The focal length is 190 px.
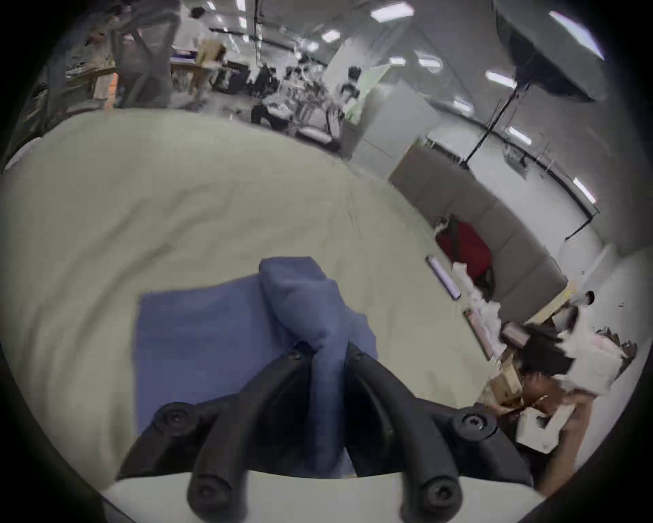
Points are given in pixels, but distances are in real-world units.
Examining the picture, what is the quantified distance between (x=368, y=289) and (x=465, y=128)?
781.6 centimetres

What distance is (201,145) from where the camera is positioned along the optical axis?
36.3 centimetres

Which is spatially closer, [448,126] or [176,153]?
[176,153]

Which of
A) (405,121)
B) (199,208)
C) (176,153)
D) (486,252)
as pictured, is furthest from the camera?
(405,121)

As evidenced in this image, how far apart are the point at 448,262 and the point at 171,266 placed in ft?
2.586

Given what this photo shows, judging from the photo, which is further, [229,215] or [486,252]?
[486,252]

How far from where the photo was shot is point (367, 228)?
0.464m

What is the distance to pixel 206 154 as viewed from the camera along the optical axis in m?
0.344

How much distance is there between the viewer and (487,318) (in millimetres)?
489

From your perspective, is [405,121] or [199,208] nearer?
[199,208]

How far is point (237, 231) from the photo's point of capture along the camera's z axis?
0.245m

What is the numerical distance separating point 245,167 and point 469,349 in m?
0.667

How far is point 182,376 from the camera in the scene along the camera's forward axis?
0.099 metres

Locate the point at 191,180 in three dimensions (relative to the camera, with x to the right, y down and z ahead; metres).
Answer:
(-0.236, -0.142, 0.263)

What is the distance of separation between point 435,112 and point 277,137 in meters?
3.202

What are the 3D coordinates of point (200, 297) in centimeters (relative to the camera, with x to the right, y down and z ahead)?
(-12.1, 3.3, 15.7)

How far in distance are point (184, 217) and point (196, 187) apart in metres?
0.084

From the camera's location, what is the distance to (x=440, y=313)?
37.8 centimetres

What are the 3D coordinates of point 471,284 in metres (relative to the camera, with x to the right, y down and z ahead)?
(0.506, 0.079, 0.558)

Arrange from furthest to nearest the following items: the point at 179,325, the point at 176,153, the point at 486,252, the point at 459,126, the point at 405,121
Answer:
1. the point at 459,126
2. the point at 405,121
3. the point at 486,252
4. the point at 176,153
5. the point at 179,325

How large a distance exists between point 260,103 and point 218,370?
379.8 centimetres

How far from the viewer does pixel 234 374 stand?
11.8cm

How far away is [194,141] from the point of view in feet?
1.187
